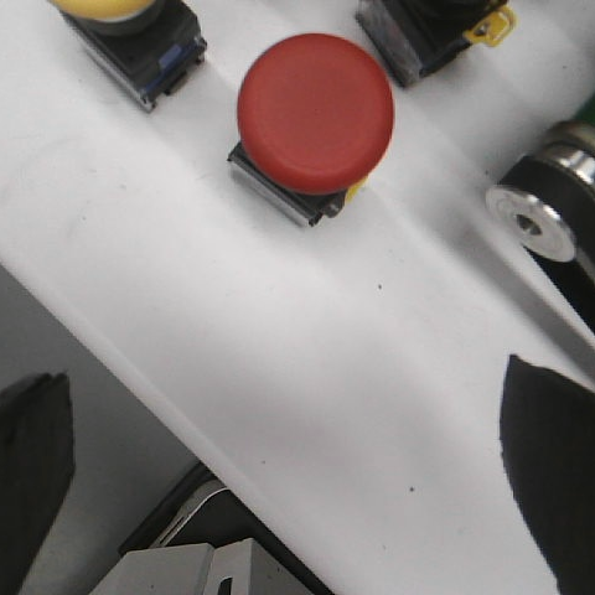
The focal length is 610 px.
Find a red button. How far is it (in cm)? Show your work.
Location: (314, 98)
Opposite edges: (280, 184), (350, 43)
Apparent size = √((350 − 280)² + (184 − 43)²) = 157 px
True size ≈ 3.8 cm
Depth = focal length × true size ÷ apparent size = 610 × 3.8 ÷ 157 = 14.8 cm
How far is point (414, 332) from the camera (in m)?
0.220
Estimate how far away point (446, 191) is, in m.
0.223
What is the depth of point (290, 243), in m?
0.218
